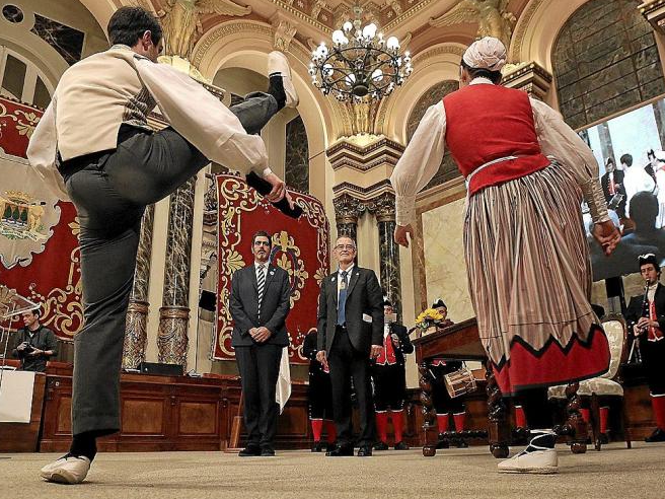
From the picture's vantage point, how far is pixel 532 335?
1.81 meters

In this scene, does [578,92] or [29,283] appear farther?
[578,92]

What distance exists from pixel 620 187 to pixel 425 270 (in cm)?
296

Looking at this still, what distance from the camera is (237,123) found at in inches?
64.6

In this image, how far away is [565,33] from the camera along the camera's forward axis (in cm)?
806

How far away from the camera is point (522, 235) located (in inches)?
74.7

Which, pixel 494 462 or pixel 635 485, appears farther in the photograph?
pixel 494 462

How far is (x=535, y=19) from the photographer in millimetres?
7992

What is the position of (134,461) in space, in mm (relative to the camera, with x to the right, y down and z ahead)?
(-1094, 1172, 3194)

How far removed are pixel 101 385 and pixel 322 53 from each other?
6.11m

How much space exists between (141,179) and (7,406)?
362 cm

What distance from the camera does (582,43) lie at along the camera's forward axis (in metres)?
7.81

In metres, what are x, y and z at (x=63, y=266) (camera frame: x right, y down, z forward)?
(-3.00, 0.19, 6.43)

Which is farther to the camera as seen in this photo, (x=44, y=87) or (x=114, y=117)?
(x=44, y=87)

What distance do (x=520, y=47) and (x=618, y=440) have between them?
207 inches

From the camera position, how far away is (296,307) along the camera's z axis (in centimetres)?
810

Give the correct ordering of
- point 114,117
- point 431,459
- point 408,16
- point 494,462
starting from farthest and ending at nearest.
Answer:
point 408,16, point 431,459, point 494,462, point 114,117

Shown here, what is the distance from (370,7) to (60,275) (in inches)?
250

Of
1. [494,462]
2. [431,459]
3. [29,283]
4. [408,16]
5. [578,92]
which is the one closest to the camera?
[494,462]

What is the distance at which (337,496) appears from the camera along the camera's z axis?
1.14 m

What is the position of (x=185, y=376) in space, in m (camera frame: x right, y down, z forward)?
(-1.56, 1.35, 6.13)

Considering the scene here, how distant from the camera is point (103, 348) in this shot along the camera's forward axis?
1.62m

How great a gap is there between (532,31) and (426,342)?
6.17m
